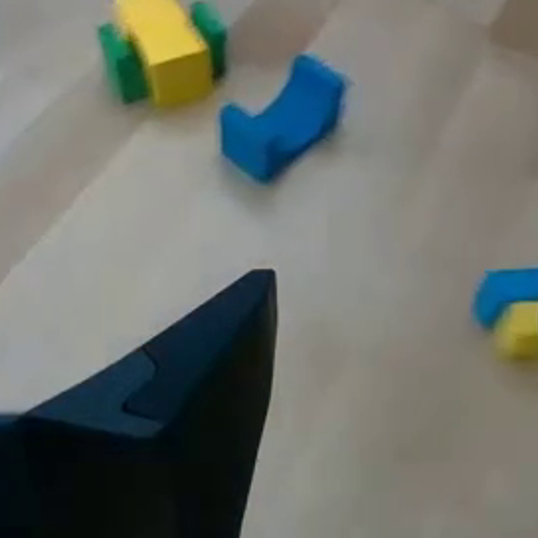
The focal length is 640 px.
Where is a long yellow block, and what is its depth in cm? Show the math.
Pixel: (149, 14)
Endpoints: (139, 57), (194, 29)
Span in pixels = √((194 − 139)² + (57 − 29)²) = 62 px
Actual span ≈ 3.2 cm
Depth = focal length × actual span / span in pixels = 640 × 3.2 / 62 = 33.0 cm
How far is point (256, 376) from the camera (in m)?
0.089
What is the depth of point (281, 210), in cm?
30.1
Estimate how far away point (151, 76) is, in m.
0.315
